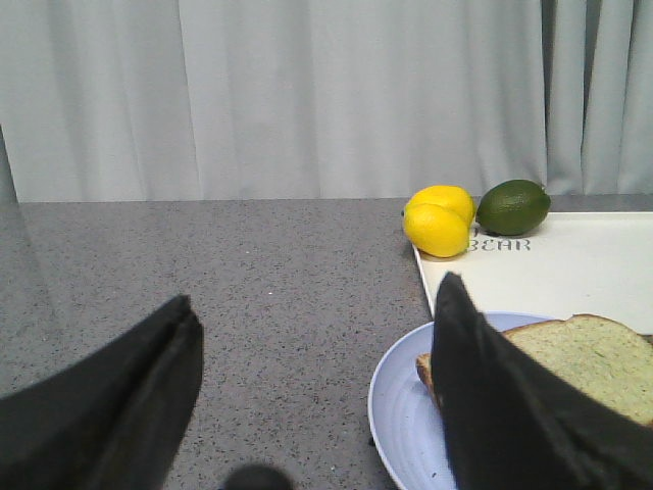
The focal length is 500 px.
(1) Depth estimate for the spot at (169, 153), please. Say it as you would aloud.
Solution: Seven hundred fifty-two millimetres.
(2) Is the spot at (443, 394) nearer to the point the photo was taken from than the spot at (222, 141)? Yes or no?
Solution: Yes.
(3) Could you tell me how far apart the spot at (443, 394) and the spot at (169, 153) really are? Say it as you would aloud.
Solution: Seven hundred ten millimetres.
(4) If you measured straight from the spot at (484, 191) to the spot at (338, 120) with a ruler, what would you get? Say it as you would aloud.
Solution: Two hundred fifty-five millimetres.
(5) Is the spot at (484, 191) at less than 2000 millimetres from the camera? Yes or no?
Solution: Yes.
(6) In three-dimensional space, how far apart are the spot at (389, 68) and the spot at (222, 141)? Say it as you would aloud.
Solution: Two hundred sixty-three millimetres.
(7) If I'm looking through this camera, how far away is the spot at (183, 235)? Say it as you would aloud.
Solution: Six hundred seventy-two millimetres.
